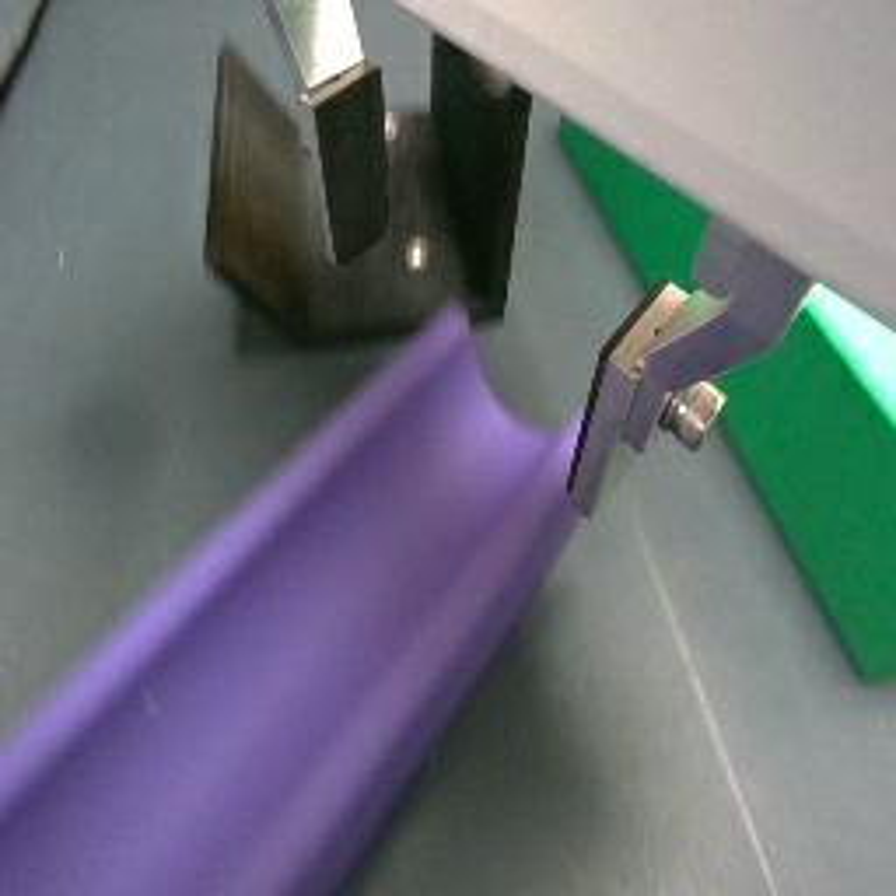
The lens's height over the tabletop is 14.9 centimetres.
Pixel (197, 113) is 0.0 centimetres above the tabletop.
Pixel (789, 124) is 12.1 centimetres above the tabletop.
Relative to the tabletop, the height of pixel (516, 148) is 5.6 centimetres.
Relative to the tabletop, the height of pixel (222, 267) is 3.4 centimetres.
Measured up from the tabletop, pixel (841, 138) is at 12.2 centimetres.
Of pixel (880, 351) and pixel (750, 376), pixel (880, 351) is higher.
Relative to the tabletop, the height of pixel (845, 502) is 2.5 centimetres.
